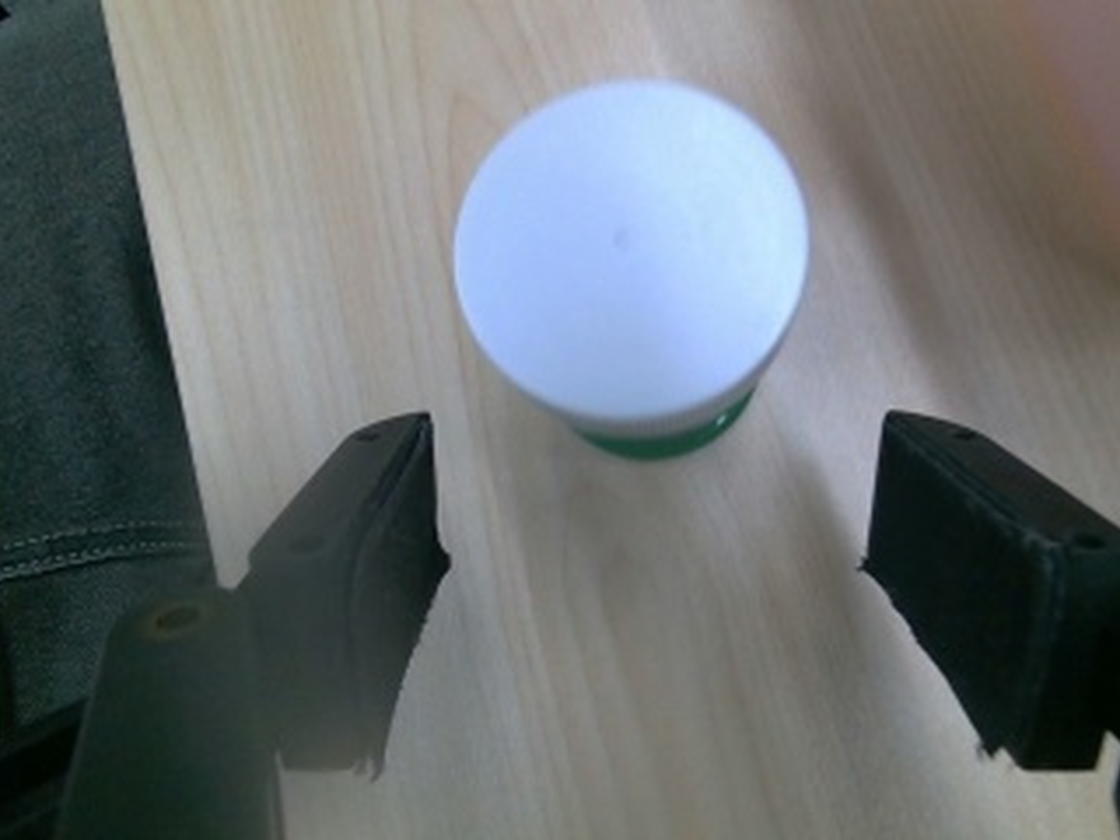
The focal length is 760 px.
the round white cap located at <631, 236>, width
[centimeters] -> 3.9cm
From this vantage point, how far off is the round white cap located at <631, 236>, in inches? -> 3.3in
